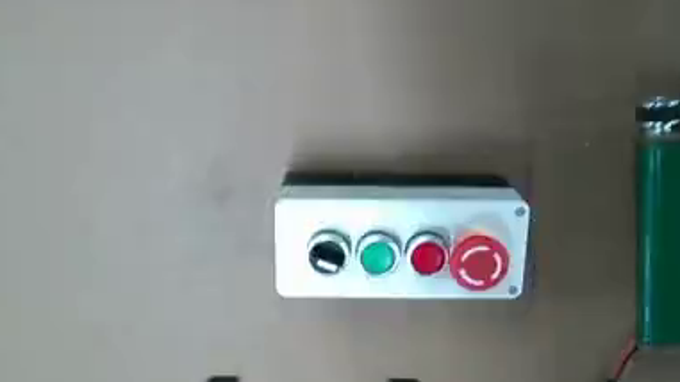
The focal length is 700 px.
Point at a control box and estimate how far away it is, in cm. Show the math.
Location: (402, 240)
Edges: (275, 234), (527, 239)
Size in the image = √((527 − 275)² + (239 − 234)²) = 252 px
Physical size ≈ 17.0 cm
Distance = focal length × physical size / size in the image = 700 × 17.0 / 252 = 47.2 cm
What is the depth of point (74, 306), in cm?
54.9
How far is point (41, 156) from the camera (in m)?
0.513
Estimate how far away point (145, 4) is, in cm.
48.3
